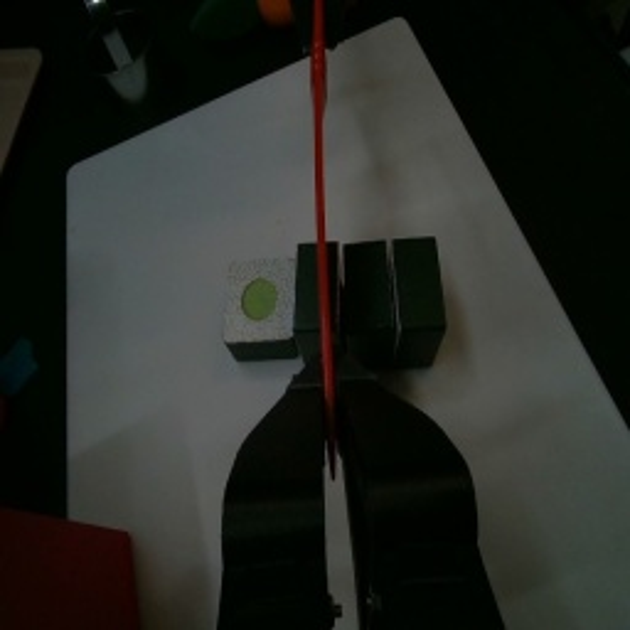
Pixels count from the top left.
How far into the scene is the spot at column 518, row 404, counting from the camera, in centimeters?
18.7
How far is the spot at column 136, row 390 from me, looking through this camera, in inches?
8.7
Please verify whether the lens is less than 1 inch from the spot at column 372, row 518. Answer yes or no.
No.
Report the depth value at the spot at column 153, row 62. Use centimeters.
31.3
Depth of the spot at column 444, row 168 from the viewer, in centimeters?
23.7
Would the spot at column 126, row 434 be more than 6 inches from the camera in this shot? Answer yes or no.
Yes.
